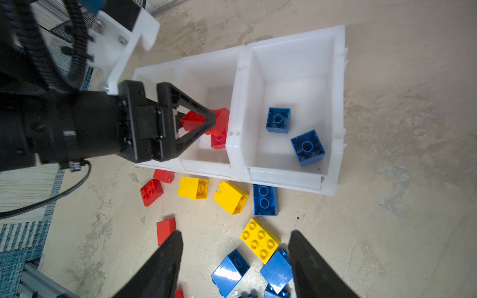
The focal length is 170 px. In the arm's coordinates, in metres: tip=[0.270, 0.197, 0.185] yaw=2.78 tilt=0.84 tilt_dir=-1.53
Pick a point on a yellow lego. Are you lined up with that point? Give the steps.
Yellow lego: at (257, 237)
Where the gripper would land if lowered straight down: (283, 218)
Offset right in the image ≈ -0.033 m
Offset up in the image ≈ -0.022 m
Image right, in the arm's axes = (cos(yaw), sin(yaw)) = (cos(2.78), sin(2.78)) = (-0.935, 0.354)
Image up, in the arm's axes = (-sin(yaw), cos(yaw)) = (-0.354, -0.935)
Move = offset right · image right + offset up · image up = -0.033 · (-0.935, 0.354) + (-0.022) · (-0.354, -0.935) = (0.039, 0.009) m
Goal = tip + move = (0.270, 0.197) + (0.039, 0.009) = (0.309, 0.206) m
Length of the move = √(0.039² + 0.009²) = 0.040 m
Lined up (within 0.02 m)? 0.040 ≥ 0.02, so no
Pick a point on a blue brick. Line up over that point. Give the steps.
Blue brick: at (279, 114)
Where the gripper would land if lowered straight down: (283, 218)
Offset right in the image ≈ 0.008 m, ignoring height (the point only appears left of the landing spot because of the viewpoint)
Offset up in the image ≈ 0.142 m
Image right, in the arm's axes = (cos(yaw), sin(yaw)) = (cos(2.78), sin(2.78)) = (-0.935, 0.354)
Image up, in the arm's axes = (-sin(yaw), cos(yaw)) = (-0.354, -0.935)
Move = offset right · image right + offset up · image up = 0.008 · (-0.935, 0.354) + 0.142 · (-0.354, -0.935) = (-0.058, -0.130) m
Goal = tip + move = (0.270, 0.197) + (-0.058, -0.130) = (0.212, 0.067) m
Length of the move = √((-0.058)² + (-0.130)²) = 0.142 m
Lined up before moving (within 0.02 m)? 0.142 ≥ 0.02, so no
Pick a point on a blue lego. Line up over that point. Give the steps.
Blue lego: at (307, 144)
Where the gripper would land if lowered straight down: (283, 218)
Offset right in the image ≈ 0.043 m
Offset up in the image ≈ 0.091 m
Image right, in the arm's axes = (cos(yaw), sin(yaw)) = (cos(2.78), sin(2.78)) = (-0.935, 0.354)
Image up, in the arm's axes = (-sin(yaw), cos(yaw)) = (-0.354, -0.935)
Move = offset right · image right + offset up · image up = 0.043 · (-0.935, 0.354) + 0.091 · (-0.354, -0.935) = (-0.072, -0.070) m
Goal = tip + move = (0.270, 0.197) + (-0.072, -0.070) = (0.198, 0.127) m
Length of the move = √((-0.072)² + (-0.070)²) = 0.100 m
Lined up before moving (within 0.02 m)? 0.100 ≥ 0.02, so no
